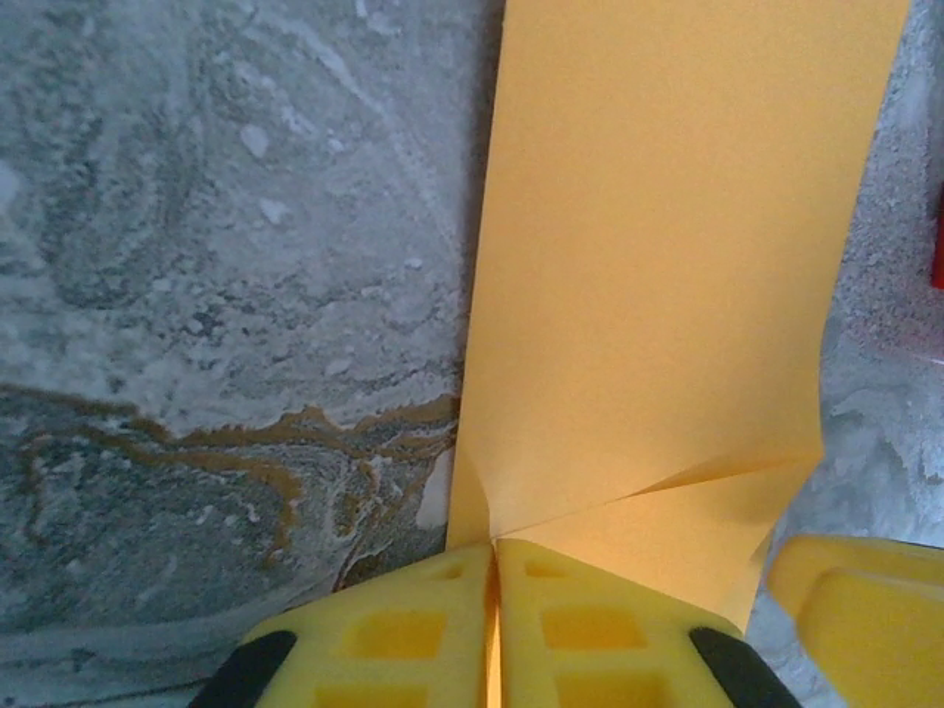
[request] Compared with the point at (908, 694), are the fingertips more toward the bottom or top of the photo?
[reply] Top.
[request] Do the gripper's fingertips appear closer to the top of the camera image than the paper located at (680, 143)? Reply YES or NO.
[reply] NO.
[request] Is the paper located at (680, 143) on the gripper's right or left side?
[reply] Right.
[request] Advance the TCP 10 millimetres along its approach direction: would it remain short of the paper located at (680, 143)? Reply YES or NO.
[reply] YES.
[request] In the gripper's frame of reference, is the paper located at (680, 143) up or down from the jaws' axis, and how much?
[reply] 63 millimetres up.
